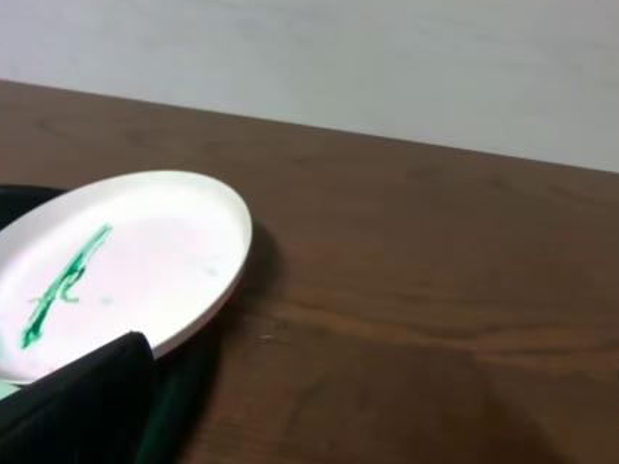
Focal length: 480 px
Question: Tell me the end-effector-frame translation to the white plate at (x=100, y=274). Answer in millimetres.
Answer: Left by 187mm, down by 106mm, forward by 192mm

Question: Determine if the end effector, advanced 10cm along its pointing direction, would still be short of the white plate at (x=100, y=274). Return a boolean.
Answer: True

